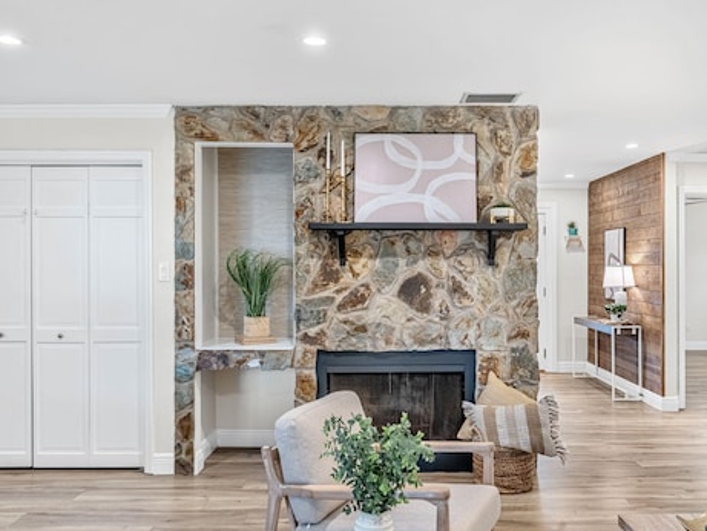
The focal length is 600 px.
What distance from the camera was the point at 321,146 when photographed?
4114 mm

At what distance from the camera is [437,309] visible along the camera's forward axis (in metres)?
4.02

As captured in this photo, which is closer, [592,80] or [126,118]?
[592,80]

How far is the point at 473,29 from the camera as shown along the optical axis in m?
2.77

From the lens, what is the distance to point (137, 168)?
4.23m

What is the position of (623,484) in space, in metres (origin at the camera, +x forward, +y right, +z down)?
(3.66, 1.70, 1.38)

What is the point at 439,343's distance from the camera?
13.2 feet

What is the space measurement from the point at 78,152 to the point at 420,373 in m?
2.72

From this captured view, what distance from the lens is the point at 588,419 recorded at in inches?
210

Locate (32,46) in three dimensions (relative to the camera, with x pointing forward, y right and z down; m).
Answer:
(3.13, -1.57, -1.07)

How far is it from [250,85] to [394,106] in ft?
3.17

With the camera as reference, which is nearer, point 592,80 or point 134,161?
point 592,80

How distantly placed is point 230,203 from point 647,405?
445cm

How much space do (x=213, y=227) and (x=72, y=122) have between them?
1.14m

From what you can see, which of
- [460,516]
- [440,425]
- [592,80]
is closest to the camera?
[460,516]

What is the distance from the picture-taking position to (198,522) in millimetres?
3278

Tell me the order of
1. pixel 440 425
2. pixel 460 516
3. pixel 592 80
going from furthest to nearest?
pixel 440 425
pixel 592 80
pixel 460 516

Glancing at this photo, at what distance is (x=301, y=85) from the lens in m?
3.65

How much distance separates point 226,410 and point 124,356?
2.90ft

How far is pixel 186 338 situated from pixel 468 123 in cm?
237

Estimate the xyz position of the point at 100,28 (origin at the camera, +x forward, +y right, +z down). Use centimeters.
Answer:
(288, -115, -108)

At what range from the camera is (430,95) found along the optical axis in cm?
381

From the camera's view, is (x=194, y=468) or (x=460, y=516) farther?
(x=194, y=468)
